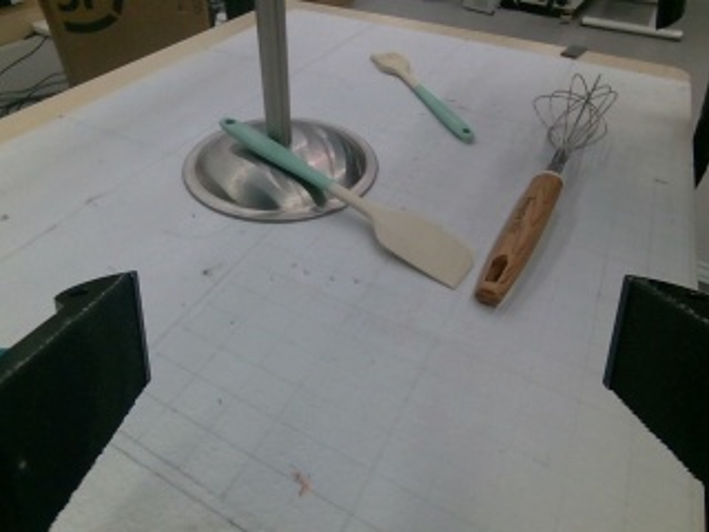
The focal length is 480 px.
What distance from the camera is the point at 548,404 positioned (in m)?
0.230

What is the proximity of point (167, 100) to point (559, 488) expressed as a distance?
1.434 feet

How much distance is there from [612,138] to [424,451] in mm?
354

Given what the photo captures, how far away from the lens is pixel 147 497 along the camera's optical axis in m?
0.186

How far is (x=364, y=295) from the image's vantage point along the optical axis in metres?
0.275

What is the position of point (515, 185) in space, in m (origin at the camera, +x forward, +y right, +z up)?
(0.368, 0.120, 0.061)

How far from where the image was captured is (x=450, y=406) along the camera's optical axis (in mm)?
226

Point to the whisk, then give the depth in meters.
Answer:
[523, 233], 0.292 meters

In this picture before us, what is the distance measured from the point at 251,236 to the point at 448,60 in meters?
0.370

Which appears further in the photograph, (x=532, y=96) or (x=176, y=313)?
(x=532, y=96)

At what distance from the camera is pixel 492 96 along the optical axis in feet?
1.599

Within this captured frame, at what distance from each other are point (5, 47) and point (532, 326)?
2.741 m

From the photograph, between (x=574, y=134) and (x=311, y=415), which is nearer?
(x=311, y=415)

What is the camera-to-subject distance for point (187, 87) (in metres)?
0.471

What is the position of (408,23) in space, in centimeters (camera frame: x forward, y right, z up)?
(64.9, 7.2, 32.6)

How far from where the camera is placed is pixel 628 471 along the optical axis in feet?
0.684

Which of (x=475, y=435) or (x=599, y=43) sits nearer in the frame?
(x=475, y=435)

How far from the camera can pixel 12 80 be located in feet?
6.292
